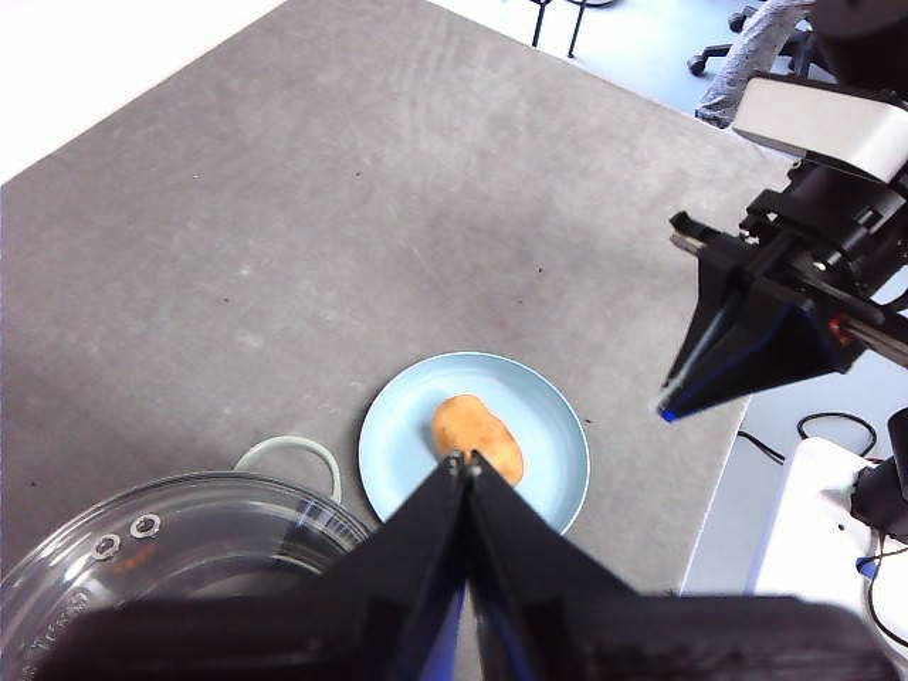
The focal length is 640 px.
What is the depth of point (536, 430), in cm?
58.8
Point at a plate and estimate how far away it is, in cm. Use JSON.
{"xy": [546, 441], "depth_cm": 58.3}
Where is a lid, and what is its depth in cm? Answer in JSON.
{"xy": [172, 569], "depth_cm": 39.9}
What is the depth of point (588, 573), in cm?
8.3
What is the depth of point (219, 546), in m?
0.41
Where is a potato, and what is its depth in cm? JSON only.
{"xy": [478, 436], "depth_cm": 52.5}
